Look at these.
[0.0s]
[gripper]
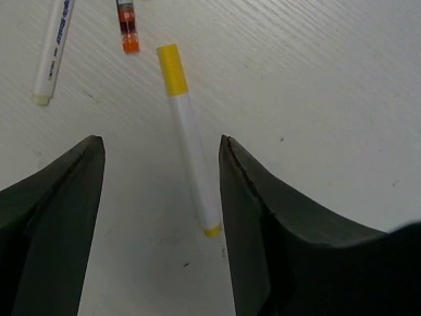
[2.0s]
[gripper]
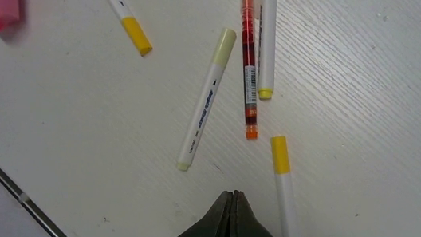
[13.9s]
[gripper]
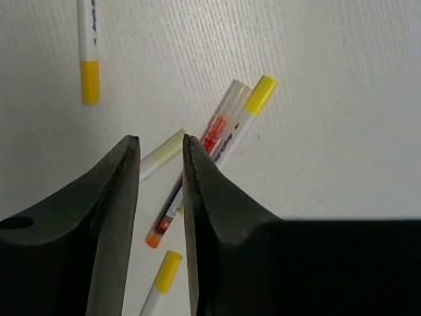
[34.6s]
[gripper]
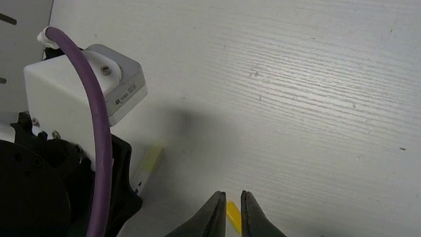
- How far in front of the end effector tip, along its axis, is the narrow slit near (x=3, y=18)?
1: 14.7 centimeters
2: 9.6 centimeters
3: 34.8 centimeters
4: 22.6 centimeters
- 4
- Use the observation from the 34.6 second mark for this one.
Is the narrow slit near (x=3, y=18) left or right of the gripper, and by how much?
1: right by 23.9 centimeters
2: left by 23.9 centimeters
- 2
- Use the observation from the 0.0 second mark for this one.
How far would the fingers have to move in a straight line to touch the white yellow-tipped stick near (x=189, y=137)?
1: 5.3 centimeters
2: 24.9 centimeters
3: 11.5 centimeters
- 3
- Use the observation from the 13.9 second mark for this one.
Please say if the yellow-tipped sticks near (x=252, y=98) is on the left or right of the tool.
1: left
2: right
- 2
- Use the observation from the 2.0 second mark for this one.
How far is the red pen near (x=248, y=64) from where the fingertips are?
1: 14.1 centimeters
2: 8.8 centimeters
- 1
